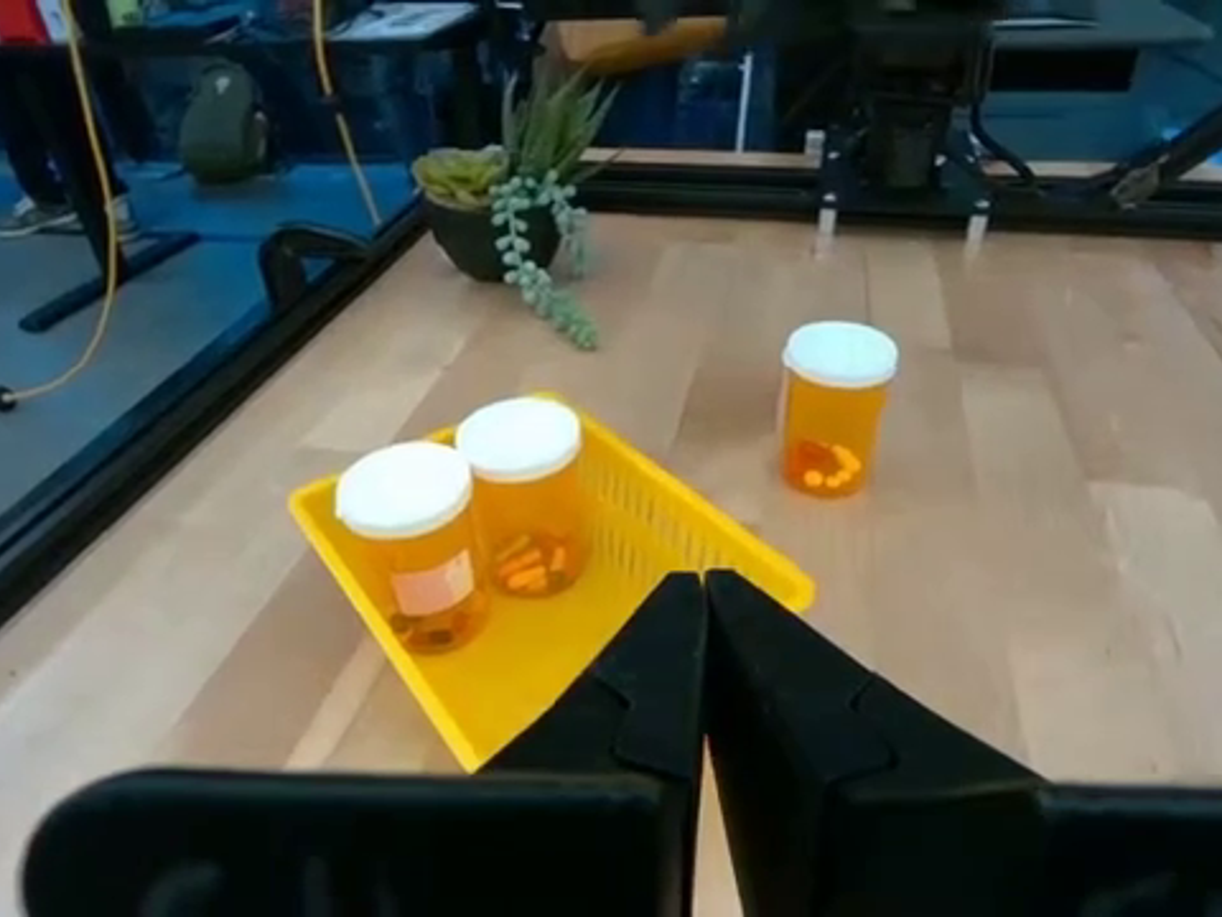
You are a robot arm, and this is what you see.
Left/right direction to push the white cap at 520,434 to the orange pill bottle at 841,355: right.
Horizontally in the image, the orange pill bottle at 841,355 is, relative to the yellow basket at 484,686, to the right.
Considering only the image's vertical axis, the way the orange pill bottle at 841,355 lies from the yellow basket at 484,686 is up.
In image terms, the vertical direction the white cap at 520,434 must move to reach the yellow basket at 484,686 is down.
